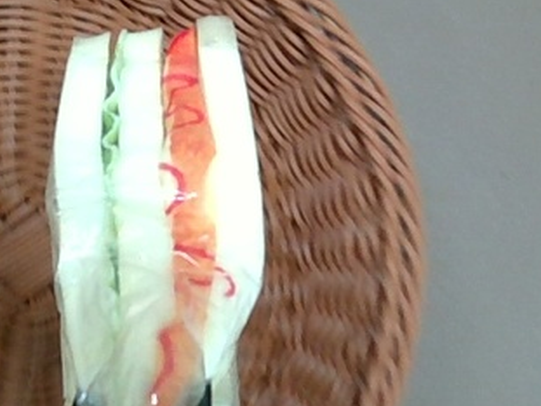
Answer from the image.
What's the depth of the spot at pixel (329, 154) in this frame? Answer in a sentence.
It's roughly 265 mm from the lens.

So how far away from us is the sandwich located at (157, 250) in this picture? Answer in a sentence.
The sandwich located at (157, 250) sits about 141 mm away.

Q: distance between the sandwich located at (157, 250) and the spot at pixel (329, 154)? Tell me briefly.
~136 mm

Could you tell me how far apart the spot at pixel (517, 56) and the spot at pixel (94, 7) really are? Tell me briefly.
Somewhere around 198 mm.

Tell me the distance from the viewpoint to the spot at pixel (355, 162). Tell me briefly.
Maybe 258 mm.

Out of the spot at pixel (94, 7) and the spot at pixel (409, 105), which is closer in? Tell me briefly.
Should be the spot at pixel (94, 7).

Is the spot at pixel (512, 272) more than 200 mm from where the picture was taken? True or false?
True

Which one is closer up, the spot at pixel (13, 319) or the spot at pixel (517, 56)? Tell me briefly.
The spot at pixel (13, 319), I think.

